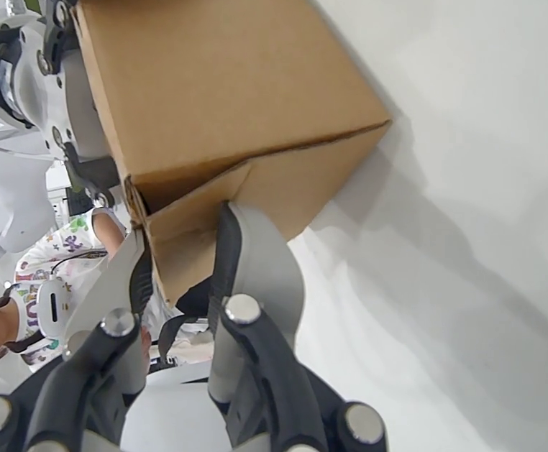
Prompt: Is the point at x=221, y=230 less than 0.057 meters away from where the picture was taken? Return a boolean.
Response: false

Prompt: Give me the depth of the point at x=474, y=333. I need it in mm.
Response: I'd say 108 millimeters.

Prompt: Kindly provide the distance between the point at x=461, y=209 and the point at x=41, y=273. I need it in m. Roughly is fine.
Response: Around 1.02 meters.

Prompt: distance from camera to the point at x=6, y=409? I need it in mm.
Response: 53 millimeters or so.

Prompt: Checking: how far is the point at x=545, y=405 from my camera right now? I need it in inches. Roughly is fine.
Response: Roughly 4 inches.

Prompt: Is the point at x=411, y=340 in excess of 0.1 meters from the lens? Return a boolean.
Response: true

